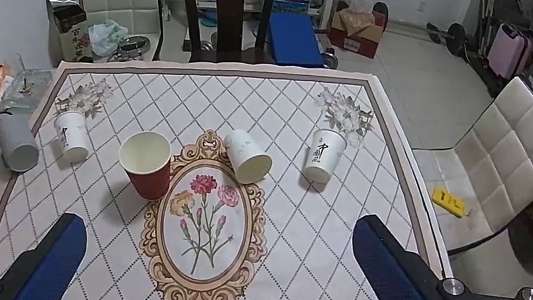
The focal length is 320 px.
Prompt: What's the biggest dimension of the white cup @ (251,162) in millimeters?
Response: 101 millimeters.

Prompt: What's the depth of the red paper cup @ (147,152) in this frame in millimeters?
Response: 515 millimeters.

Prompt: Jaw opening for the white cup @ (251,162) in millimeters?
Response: 61 millimeters.

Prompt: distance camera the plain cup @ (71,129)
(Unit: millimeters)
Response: 596 millimeters.

